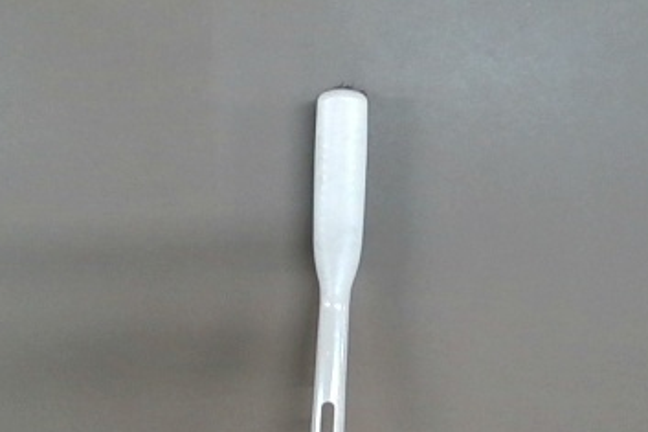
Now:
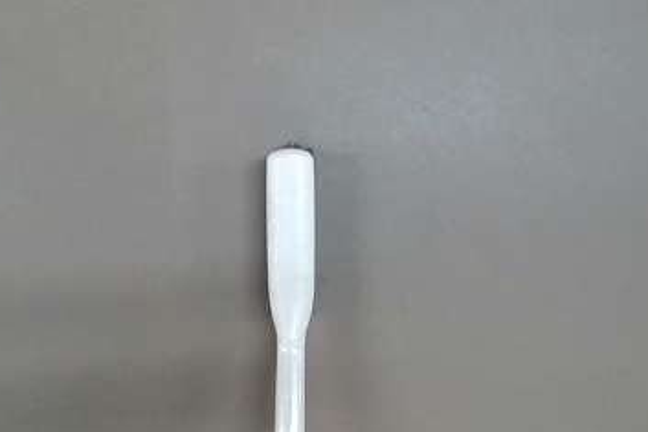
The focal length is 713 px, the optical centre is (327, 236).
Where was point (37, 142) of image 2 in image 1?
[75, 75]
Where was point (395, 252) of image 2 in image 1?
[450, 206]
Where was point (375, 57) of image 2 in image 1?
out of view
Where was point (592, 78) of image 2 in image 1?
out of view
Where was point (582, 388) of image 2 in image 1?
[643, 360]
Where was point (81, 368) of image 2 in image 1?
[115, 315]
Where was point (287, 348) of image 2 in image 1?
[330, 303]
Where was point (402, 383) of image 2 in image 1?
[451, 345]
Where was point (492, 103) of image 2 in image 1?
[564, 49]
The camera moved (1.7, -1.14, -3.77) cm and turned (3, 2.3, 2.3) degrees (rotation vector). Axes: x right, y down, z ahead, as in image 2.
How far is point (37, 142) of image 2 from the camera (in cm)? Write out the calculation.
Match in image 1: (75, 75)
Lens distortion: small
Without the rotation = (75, 75) rotated by (-3, -2.3, -2.3) degrees = (39, 122)
Disparity in y = 122 - 142 = -20 px
Pixels from centre = 122 - 236 = -114 px
Depth = (focal length * move down - pixels from centre * move ahead) / disparity = (713 * (-1.14) - (-114) * (-3.77)) / (-20) = (-812.82 - 429.78) / (-20) = -1242.6 / (-20) = 62.1 cm
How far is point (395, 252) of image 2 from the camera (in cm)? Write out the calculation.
Match in image 1: (450, 206)
Lens distortion: small
Without the rotation = (450, 206) rotated by (-3, -2.3, -2.3) degrees = (420, 239)
Disparity in x = 420 - 395 = 25 px
Pixels from centre = 420 - 327 = 93 px
Depth = (focal length * move right - pixels from centre * move ahead) / disparity = (713 * 1.7 - 93 * (-3.77)) / 25 = (1212.1 - (-350.61)) / 25 = 1562.71 / 25 = 62.5 cm
